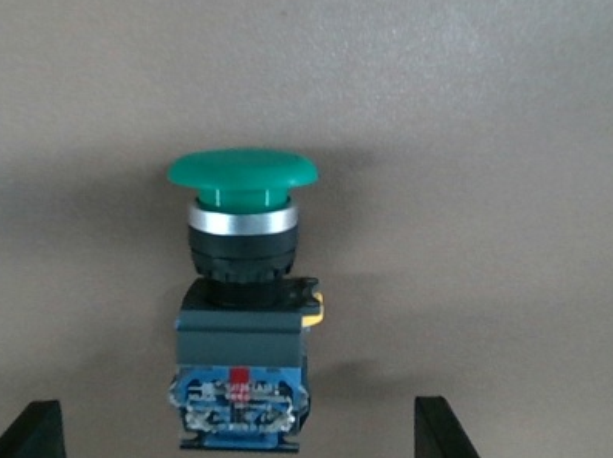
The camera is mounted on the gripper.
Along the camera's viewing axis, the green-capped button is 6.0 inches out.
Based on the photo, the length of the green-capped button is estimated at 1.5 inches.
